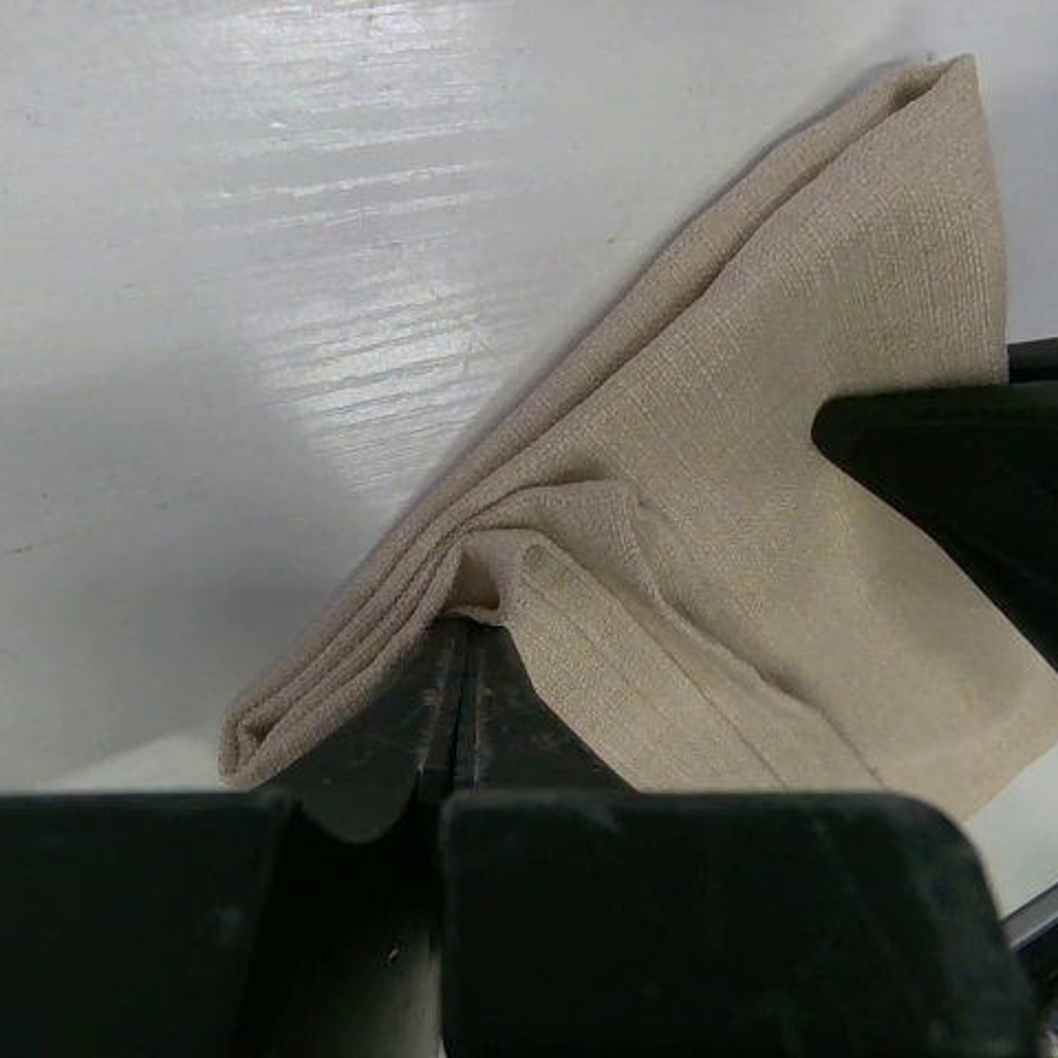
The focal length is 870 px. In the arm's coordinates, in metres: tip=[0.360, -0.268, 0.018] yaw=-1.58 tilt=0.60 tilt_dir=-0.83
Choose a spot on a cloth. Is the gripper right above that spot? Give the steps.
Cloth: at (730, 618)
Going straight down, the gripper lands at: (454, 615)
Offset right in the image ≈ 0.061 m
Offset up in the image ≈ -0.016 m
Image right, in the arm's axes = (cos(yaw), sin(yaw)) = (cos(-1.58), sin(-1.58)) = (-0.009, -1.000)
Image up, in the arm's axes = (-sin(yaw), cos(yaw)) = (1.000, -0.009)
Move = offset right × image right + offset up × image up = 0.061 × (-0.009, -1.000) + (-0.016) × (1.000, -0.009) = (-0.017, -0.061) m
New position = tip + move = (0.360, -0.268) + (-0.017, -0.061) = (0.343, -0.329) m
Distance to move = √((-0.017)² + (-0.061)²) = 0.063 m
Lined up (within 0.02 m)? 0.063 ≥ 0.02, so no
